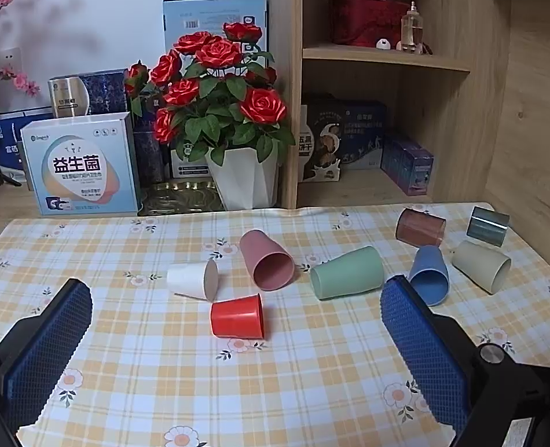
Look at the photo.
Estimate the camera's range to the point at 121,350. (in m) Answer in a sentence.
The z-distance from the camera to the point at 121,350 is 0.448m.

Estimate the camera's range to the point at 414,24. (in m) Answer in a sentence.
The z-distance from the camera to the point at 414,24 is 0.685m.

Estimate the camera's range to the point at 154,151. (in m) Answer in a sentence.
The z-distance from the camera to the point at 154,151 is 0.893m.

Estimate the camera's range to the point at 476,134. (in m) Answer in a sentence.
The z-distance from the camera to the point at 476,134 is 0.760m.

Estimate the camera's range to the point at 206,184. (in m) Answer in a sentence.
The z-distance from the camera to the point at 206,184 is 0.955m.

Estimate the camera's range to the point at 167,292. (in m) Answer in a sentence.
The z-distance from the camera to the point at 167,292 is 0.563m.

